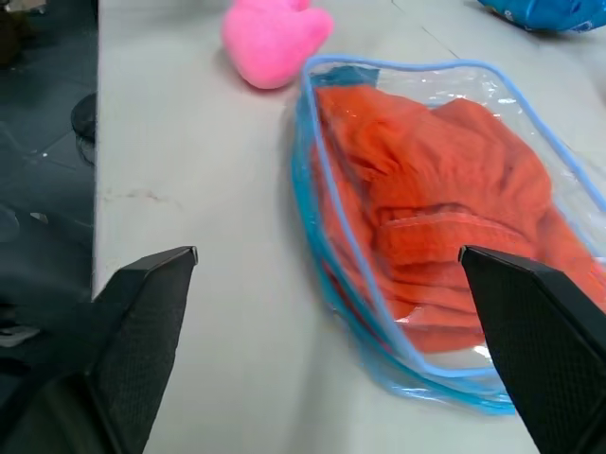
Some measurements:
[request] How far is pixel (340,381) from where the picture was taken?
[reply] 17.6 cm
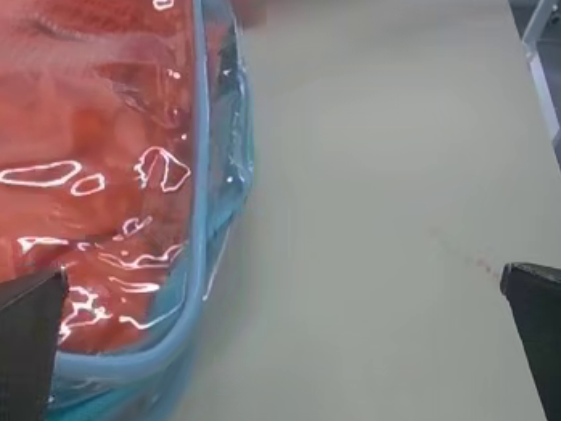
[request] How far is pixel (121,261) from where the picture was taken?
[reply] 13.7 cm
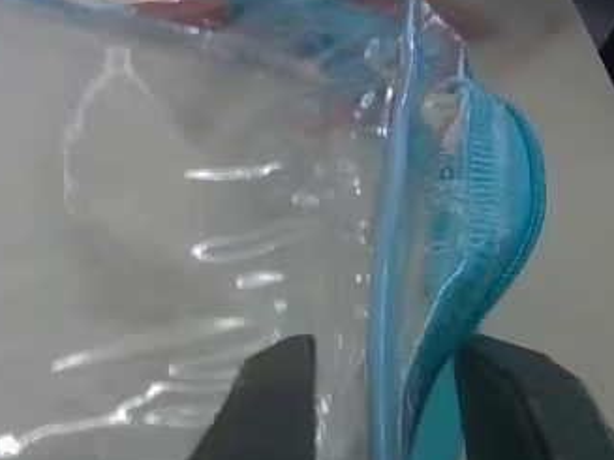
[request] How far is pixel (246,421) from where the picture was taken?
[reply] 7.3 cm
